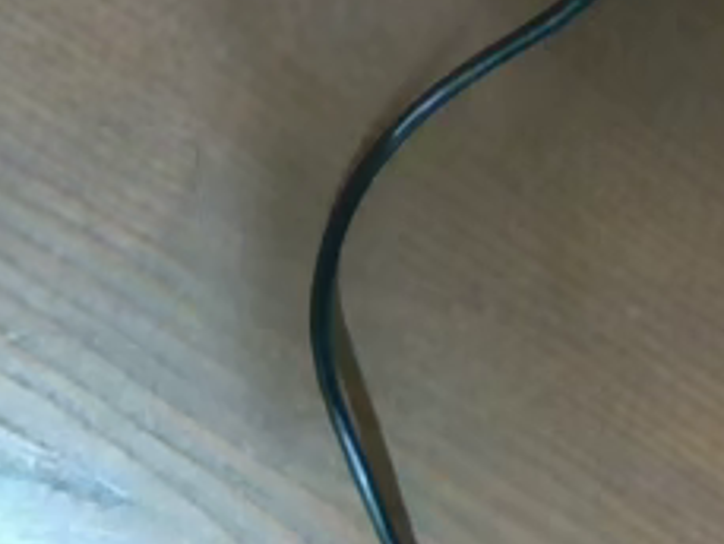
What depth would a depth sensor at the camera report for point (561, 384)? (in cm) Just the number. 25.2
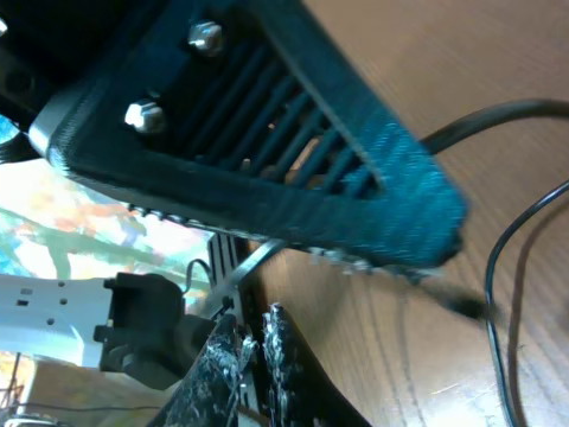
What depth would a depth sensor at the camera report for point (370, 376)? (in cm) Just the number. 30.7
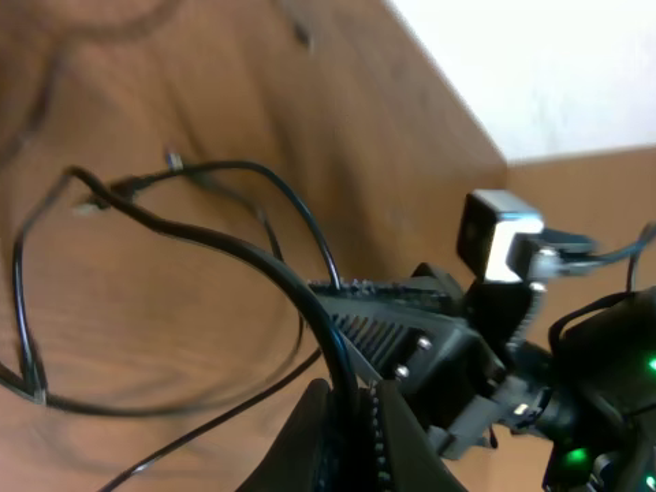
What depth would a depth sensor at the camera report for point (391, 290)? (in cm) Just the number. 23.2
